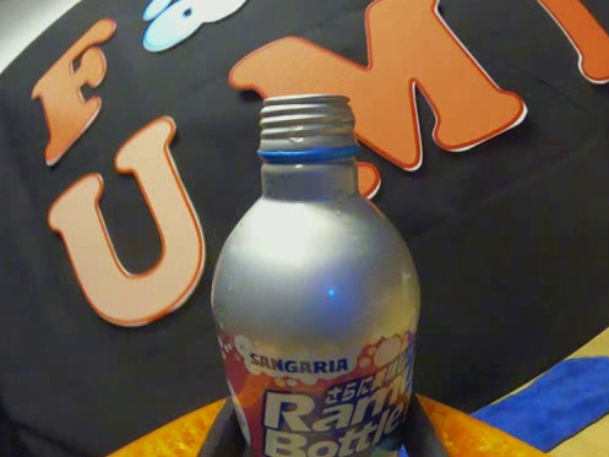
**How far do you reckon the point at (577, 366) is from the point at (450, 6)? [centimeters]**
64.6 centimeters

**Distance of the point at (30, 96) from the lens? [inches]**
Estimated at 30.8 inches.

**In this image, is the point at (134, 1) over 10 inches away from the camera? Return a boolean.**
True

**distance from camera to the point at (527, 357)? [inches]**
17.9 inches, roughly.

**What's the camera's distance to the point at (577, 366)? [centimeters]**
I'd say 37.5 centimeters.

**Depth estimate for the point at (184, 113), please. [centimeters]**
Depth: 59.0 centimeters.

